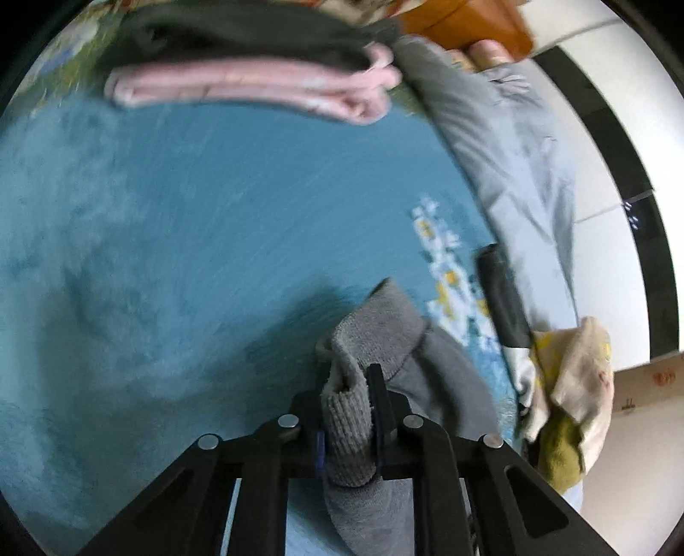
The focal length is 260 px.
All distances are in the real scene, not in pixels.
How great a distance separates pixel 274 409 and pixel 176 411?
0.193ft

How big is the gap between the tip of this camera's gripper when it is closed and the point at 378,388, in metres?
0.037

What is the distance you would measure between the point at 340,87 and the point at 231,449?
313mm

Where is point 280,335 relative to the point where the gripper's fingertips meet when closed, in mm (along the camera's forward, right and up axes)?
(29, -40, 11)

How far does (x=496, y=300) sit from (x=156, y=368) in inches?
15.14

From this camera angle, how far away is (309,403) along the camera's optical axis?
9.0cm

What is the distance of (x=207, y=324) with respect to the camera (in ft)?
0.441

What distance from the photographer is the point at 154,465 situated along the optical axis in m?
0.090

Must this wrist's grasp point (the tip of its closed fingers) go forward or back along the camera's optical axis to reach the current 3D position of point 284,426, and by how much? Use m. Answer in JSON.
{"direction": "back", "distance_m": 0.057}

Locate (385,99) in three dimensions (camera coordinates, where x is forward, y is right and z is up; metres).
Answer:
(0.256, 0.051, 0.246)

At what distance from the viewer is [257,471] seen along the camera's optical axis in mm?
54

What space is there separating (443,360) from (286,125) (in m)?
0.254

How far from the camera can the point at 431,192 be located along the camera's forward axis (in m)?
0.336

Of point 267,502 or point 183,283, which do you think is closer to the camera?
point 267,502

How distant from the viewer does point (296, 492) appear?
129 millimetres

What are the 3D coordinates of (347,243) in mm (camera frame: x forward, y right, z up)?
(215, 2, 44)

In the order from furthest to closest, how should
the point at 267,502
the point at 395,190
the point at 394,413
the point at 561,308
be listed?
1. the point at 561,308
2. the point at 395,190
3. the point at 394,413
4. the point at 267,502

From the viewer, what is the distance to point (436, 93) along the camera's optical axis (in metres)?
0.429

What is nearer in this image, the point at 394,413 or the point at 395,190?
the point at 394,413

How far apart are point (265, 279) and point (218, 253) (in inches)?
1.39

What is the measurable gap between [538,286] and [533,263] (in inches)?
1.98

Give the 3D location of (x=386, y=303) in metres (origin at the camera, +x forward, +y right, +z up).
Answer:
(0.167, 0.027, -0.004)

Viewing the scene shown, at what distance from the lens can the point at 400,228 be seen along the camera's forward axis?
266mm

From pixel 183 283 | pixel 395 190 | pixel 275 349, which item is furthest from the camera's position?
pixel 395 190

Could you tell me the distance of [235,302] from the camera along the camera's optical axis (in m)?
0.148

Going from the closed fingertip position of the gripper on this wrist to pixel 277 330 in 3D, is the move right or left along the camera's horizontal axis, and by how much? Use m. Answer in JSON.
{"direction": "left", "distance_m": 0.042}
